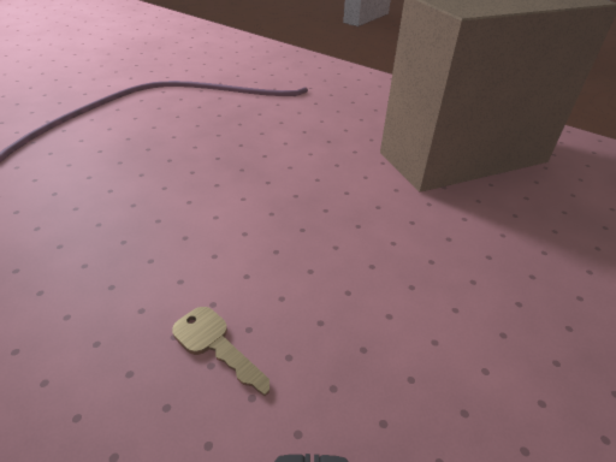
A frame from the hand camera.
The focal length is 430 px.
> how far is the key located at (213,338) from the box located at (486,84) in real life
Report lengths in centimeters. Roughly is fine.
18 cm
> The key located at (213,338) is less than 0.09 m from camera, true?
No
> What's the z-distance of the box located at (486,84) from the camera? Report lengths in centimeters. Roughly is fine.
22 cm
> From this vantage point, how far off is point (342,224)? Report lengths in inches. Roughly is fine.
9 in
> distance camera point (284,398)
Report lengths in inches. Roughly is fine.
6 in
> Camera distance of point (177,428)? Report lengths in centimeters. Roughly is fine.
15 cm
